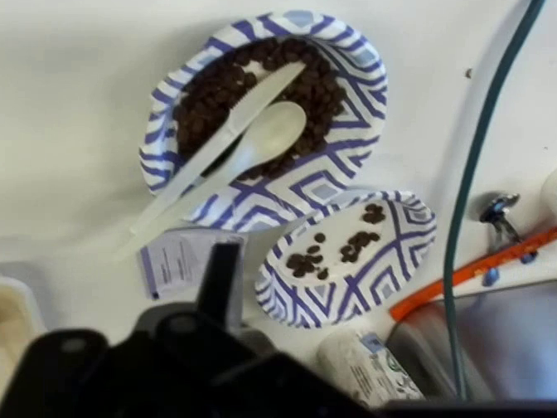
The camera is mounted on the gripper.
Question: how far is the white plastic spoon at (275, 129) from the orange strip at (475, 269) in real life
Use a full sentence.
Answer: The distance from the orange strip at (475, 269) to the white plastic spoon at (275, 129) is 308 mm.

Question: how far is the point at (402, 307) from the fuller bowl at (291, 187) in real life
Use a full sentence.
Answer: The distance from the fuller bowl at (291, 187) to the point at (402, 307) is 257 mm.

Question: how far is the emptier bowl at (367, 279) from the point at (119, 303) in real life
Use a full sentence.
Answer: The distance from the point at (119, 303) to the emptier bowl at (367, 279) is 205 mm.

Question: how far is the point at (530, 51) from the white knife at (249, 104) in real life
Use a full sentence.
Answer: The distance from the white knife at (249, 104) to the point at (530, 51) is 218 mm.

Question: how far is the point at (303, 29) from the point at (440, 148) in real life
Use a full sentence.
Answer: The distance from the point at (440, 148) to the point at (303, 29) is 195 mm.

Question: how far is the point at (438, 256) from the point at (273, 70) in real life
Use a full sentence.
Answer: The distance from the point at (273, 70) to the point at (438, 256) is 289 mm.

